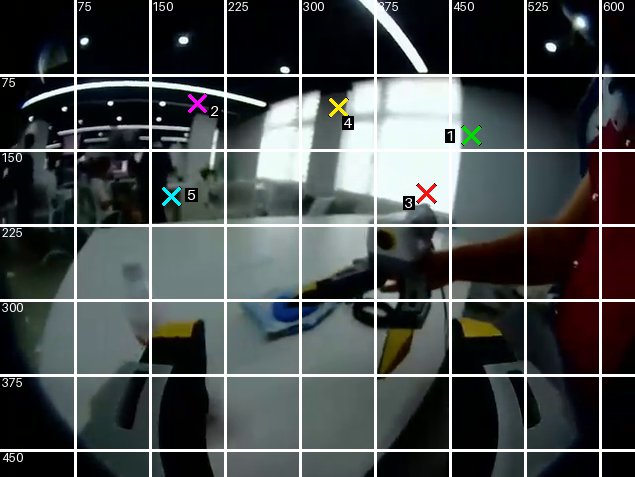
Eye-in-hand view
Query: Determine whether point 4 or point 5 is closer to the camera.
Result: point 5
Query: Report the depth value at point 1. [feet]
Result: 6
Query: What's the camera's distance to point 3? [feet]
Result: 7
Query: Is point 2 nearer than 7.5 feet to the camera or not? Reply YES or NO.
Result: NO
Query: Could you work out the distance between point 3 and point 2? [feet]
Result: 17
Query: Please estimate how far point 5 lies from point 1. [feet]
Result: 13
